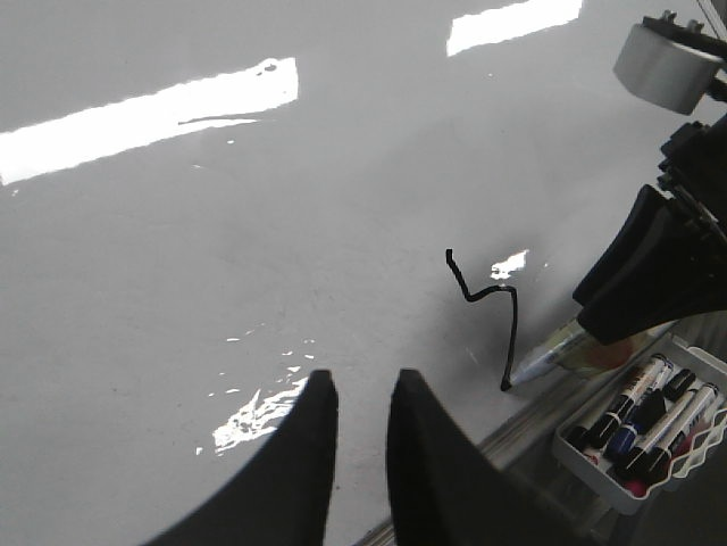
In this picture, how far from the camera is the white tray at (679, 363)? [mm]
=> 580mm.
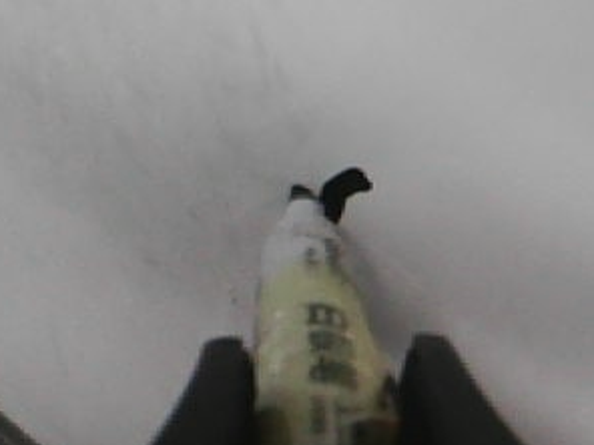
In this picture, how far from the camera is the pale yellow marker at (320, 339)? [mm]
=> 109mm.
